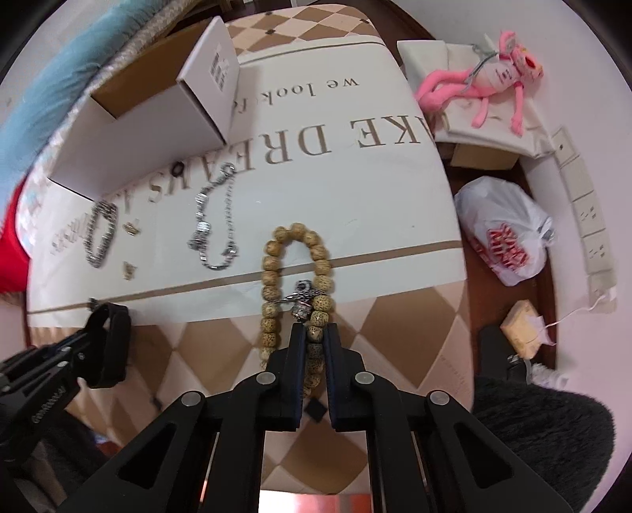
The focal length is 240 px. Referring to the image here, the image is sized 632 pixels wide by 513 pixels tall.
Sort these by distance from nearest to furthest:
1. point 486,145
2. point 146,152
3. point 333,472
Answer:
point 333,472 < point 146,152 < point 486,145

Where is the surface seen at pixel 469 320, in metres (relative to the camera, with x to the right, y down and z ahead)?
(0.093, 0.031, 0.122)

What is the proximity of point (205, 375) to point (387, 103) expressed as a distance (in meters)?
0.23

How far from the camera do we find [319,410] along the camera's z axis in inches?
4.91

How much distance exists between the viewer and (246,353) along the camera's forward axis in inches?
5.29

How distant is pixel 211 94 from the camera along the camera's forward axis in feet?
0.42

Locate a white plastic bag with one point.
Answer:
(510, 236)

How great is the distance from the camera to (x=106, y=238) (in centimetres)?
16.3

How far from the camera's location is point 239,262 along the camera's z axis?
0.470 feet

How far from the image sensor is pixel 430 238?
0.435 ft

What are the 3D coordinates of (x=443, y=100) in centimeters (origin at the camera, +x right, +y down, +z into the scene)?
(28.4, -36.9, 38.2)

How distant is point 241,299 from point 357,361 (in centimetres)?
7.9

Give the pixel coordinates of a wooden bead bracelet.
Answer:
(276, 244)

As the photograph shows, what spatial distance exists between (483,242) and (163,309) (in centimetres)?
57.4

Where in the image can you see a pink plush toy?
[490, 79]

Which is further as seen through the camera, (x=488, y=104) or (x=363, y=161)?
(x=488, y=104)

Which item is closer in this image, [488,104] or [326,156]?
[326,156]

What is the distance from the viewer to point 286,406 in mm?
67

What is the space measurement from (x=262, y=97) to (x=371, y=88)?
0.09 meters

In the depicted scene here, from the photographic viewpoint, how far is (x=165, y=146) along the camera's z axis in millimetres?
144
